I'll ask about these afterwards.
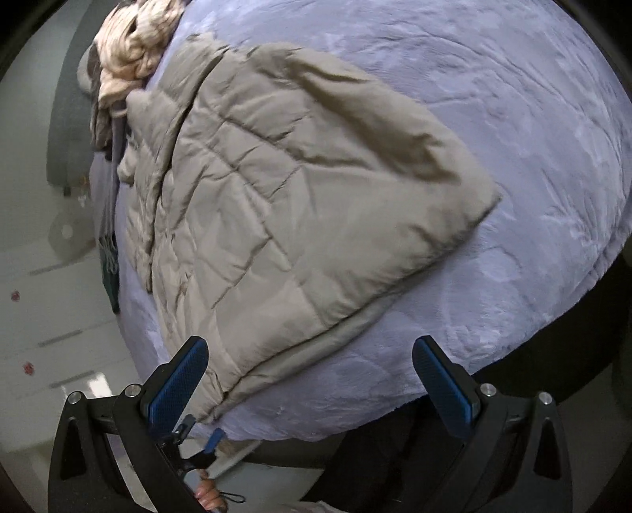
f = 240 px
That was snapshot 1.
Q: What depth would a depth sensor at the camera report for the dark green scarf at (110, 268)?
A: 72.5 centimetres.
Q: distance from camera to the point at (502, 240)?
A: 9.7 centimetres.
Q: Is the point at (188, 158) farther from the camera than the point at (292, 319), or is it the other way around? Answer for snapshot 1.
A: The point at (188, 158).
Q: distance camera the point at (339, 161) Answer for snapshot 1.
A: 11.9 centimetres.
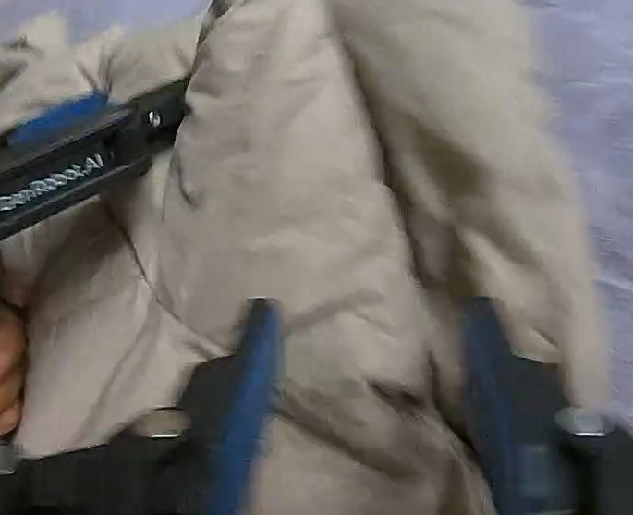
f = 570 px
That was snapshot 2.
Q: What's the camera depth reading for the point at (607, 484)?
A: 6.5 centimetres.
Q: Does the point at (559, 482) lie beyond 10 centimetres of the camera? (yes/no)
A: No.
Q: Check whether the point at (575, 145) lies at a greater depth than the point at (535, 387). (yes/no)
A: Yes.
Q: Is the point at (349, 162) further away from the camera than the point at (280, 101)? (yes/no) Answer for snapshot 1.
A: No.
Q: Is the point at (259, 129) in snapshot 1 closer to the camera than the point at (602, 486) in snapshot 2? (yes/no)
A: No.
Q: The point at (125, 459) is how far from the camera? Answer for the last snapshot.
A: 8.2 centimetres.
